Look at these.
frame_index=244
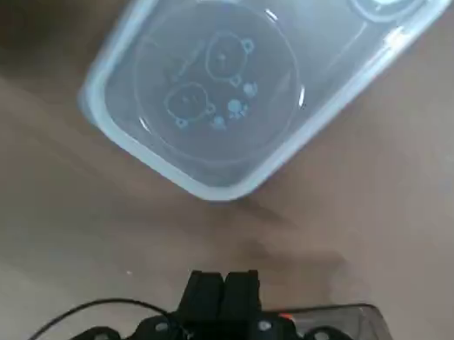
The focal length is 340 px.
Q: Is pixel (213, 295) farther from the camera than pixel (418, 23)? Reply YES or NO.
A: NO.
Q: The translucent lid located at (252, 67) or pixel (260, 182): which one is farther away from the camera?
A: Pixel (260, 182).
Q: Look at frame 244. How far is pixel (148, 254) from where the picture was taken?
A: ~25.1 centimetres.
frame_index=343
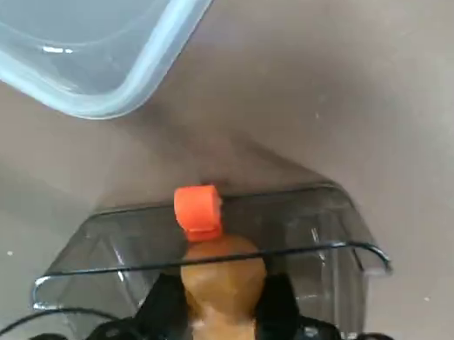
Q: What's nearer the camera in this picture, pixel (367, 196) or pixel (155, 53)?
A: Pixel (155, 53).
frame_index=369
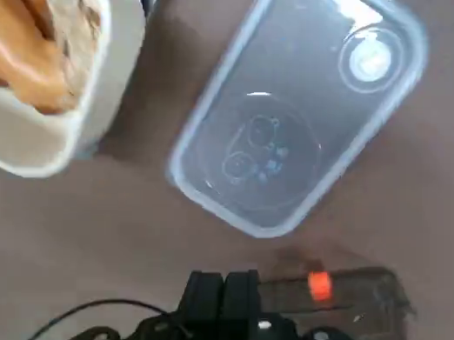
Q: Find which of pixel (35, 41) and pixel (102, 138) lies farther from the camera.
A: Pixel (102, 138).
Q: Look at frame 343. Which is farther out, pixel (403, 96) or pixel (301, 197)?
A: Pixel (301, 197).
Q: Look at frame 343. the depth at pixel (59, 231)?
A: ~17.1 centimetres.
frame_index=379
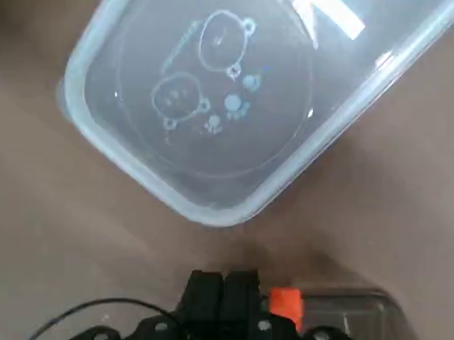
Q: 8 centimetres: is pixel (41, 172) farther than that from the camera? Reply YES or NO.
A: YES.
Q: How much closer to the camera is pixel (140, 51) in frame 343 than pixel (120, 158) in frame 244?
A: 8.6 centimetres.
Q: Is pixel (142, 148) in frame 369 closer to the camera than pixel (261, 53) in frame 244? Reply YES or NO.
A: NO.
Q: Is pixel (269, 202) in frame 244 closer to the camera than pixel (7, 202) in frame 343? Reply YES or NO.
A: NO.
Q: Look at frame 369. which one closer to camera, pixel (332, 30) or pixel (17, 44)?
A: Pixel (17, 44).
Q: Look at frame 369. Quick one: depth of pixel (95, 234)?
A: ~31.5 centimetres.
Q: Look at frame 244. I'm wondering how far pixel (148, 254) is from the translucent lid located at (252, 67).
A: ~15.5 centimetres.
